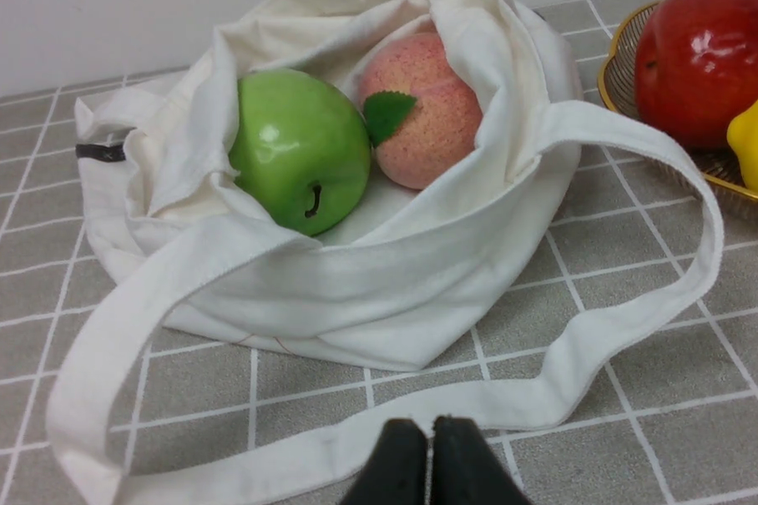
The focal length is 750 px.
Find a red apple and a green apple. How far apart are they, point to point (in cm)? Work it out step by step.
Red apple: at (717, 58), depth ~ 34.6 cm
Green apple: at (296, 145), depth ~ 33.2 cm
Difference in the image plane ~ 19.5 cm
Depth difference = 34.6 - 33.2 = 1.4 cm
Straight-line distance = sqrt(difference in the image plane**2 + depth difference**2) = sqrt(19.5**2 + 1.4**2) = 19.6 cm
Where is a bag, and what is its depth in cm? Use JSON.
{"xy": [376, 286], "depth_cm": 29.6}
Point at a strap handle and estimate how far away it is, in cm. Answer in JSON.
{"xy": [608, 344], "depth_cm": 28.0}
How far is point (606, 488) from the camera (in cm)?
26.0
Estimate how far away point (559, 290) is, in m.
0.34
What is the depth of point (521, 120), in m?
0.30
